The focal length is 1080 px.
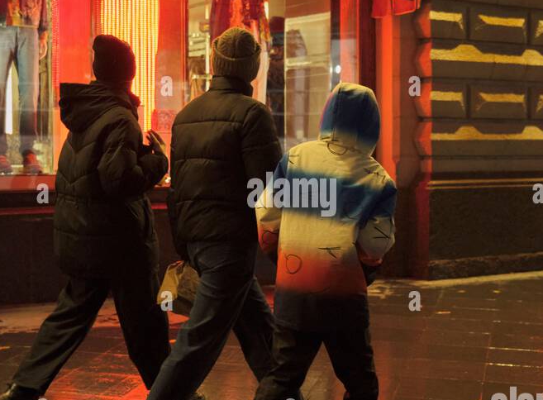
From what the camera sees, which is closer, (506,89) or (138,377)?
(138,377)

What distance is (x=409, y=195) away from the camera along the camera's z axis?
11.6m

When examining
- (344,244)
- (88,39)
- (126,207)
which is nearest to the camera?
(344,244)

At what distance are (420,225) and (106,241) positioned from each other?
6.72 metres

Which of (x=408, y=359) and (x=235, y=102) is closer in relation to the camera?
(x=235, y=102)

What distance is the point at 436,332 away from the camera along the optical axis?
27.6 feet

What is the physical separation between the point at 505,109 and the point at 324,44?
6.99 feet

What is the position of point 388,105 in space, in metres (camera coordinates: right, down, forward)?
(1.28, -1.03, 11.72)

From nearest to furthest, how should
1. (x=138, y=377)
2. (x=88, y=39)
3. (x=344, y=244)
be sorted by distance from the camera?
(x=344, y=244)
(x=138, y=377)
(x=88, y=39)

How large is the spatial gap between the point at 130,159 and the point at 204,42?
6582mm

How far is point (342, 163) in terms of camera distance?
453cm

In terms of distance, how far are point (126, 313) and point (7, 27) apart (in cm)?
579

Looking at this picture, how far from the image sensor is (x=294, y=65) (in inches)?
472

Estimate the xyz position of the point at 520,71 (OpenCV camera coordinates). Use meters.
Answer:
(2.78, -1.43, 12.02)

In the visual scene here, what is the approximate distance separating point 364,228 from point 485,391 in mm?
2427

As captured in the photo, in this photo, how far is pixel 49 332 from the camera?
536cm

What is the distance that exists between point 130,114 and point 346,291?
1497 millimetres

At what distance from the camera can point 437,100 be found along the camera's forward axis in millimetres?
11498

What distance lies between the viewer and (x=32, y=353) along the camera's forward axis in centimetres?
531

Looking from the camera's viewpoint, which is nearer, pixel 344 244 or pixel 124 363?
pixel 344 244

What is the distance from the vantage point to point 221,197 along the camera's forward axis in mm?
4797

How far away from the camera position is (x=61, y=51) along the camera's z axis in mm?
10676

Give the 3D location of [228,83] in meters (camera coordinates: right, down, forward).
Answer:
(-0.19, -0.53, 4.92)
